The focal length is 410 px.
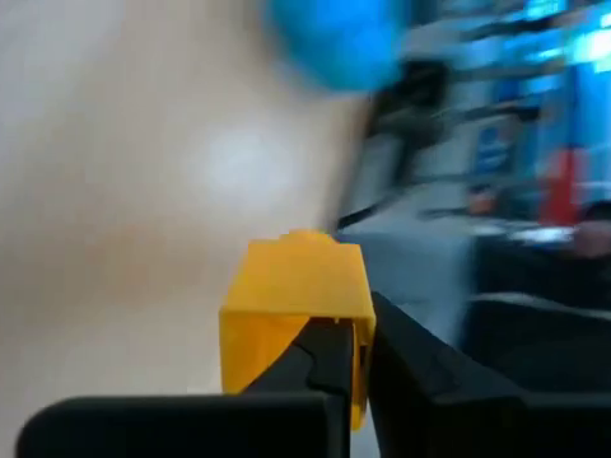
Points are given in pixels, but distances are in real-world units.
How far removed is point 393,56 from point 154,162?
118 millimetres

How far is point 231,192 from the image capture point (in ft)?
0.49

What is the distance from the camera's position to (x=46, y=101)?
0.09m

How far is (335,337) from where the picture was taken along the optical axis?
7.7 cm

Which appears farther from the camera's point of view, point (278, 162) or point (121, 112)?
point (278, 162)

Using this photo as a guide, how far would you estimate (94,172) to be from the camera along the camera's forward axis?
10.3 cm

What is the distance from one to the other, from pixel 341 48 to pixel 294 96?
0.04 meters

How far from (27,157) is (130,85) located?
0.109 ft

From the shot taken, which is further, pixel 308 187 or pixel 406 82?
pixel 406 82

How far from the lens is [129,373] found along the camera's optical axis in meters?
0.12

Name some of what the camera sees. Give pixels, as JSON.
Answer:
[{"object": "yellow brick", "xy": [357, 333]}]

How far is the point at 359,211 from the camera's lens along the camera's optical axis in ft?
0.78

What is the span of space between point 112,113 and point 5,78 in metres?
0.03

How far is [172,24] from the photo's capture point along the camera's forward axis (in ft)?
0.39

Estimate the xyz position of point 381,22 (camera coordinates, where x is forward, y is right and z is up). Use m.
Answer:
(0.166, 0.031, 0.084)

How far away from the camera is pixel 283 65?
0.17m

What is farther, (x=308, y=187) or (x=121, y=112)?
(x=308, y=187)

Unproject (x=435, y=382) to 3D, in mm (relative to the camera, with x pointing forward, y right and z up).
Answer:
(60, 19, -22)
